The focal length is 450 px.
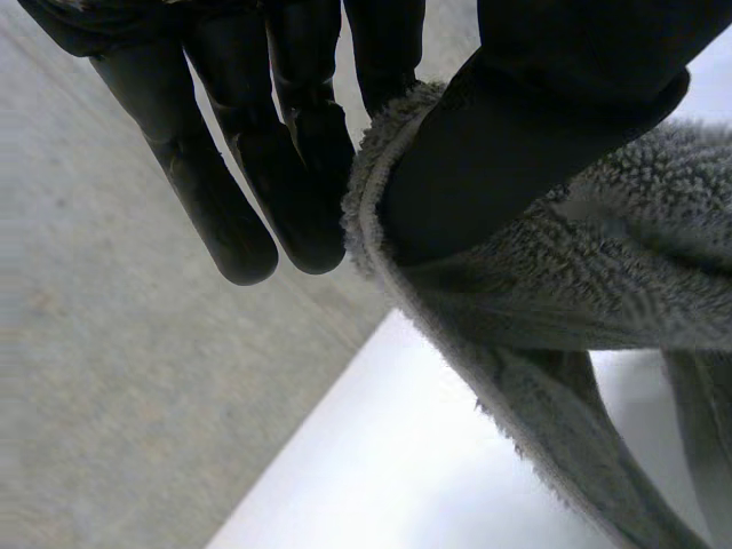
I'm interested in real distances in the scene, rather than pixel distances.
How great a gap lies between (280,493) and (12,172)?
583 millimetres

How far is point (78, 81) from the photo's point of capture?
26.08 inches

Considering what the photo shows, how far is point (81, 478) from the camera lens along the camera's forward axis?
0.614m

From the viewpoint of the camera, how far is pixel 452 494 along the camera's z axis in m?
0.386

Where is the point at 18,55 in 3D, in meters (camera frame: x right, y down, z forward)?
(-0.498, -0.319, 0.638)

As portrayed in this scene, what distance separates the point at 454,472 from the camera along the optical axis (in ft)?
1.329

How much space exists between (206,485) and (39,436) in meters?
0.234

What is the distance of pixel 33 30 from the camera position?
64.4cm

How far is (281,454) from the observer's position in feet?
2.289

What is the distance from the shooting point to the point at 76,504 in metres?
0.608

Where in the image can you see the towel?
(606, 262)

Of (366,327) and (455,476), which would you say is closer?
(455,476)

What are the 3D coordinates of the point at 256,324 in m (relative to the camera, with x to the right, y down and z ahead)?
(-0.177, 0.074, 0.722)

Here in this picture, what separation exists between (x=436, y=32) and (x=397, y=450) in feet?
2.669

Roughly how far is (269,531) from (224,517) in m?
0.155

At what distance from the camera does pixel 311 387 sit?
74.3 cm

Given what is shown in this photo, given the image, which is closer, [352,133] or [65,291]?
[65,291]
